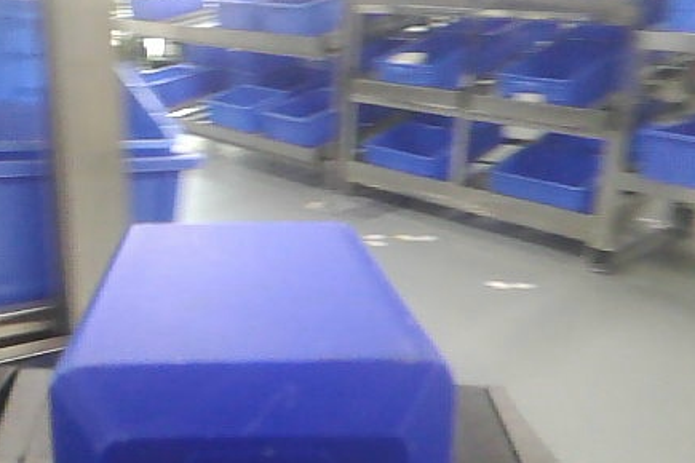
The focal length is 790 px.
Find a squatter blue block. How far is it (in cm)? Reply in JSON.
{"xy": [253, 396], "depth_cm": 7.8}
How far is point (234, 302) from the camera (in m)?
0.095
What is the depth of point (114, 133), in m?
0.736
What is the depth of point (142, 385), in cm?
7.9
